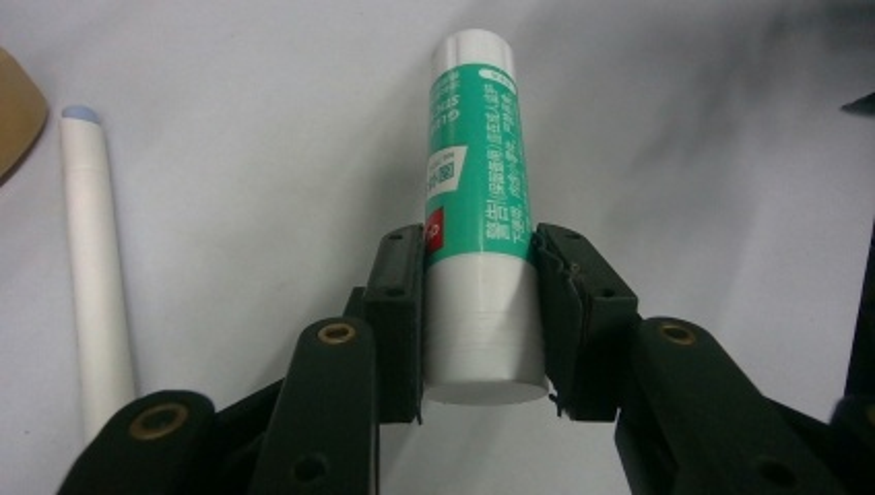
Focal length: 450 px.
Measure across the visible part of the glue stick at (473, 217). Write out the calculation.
Real size ≈ 2.0 cm
Edges: (426, 221), (528, 213)
Size in the image = √((528 - 426)² + (221 - 213)²) = 102 px
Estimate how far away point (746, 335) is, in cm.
16.3
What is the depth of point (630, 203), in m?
0.18
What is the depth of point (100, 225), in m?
0.14
